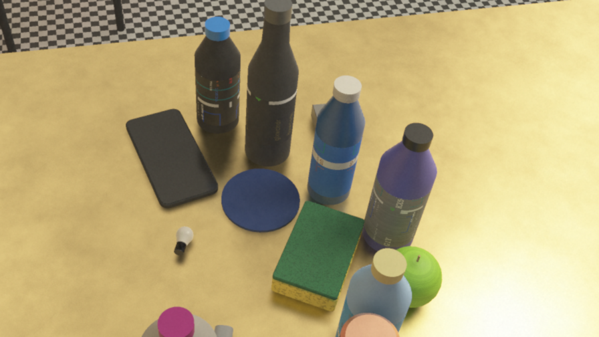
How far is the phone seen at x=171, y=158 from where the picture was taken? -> 87.2 cm
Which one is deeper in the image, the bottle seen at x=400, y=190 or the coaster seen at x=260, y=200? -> the coaster
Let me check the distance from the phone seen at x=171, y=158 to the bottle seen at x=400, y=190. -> 30.8 cm
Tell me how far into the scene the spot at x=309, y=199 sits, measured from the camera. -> 85.8 cm
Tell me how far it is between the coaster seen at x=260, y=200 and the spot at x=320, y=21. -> 190.6 cm
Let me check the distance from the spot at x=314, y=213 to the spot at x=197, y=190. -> 15.0 cm
